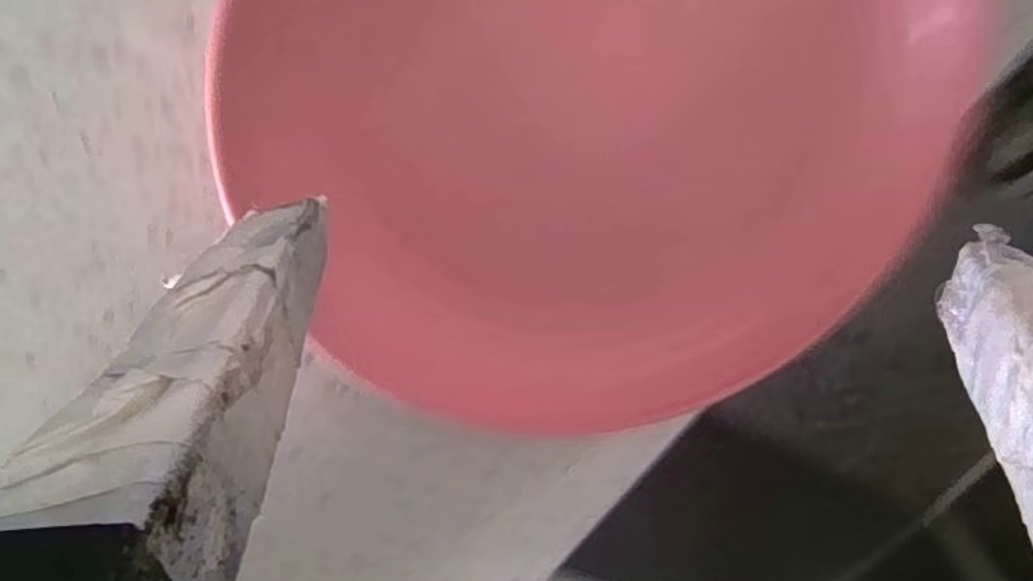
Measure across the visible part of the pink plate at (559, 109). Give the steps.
Real span ≈ 20.6 cm
Edges: (209, 109), (966, 109)
Span in pixels = 966 - 209 = 757 px
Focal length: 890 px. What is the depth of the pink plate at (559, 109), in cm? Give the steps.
Distance from the camera = focal length × real span / span in pixels = 890 × 20.6 / 757 = 24.2 cm
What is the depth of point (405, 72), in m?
0.238
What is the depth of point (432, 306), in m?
0.266
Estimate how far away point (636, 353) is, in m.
0.291
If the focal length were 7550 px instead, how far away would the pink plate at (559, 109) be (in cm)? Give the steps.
Distance from the camera = focal length × real span / span in pixels = 7550 × 20.6 / 757 = 205.5 cm
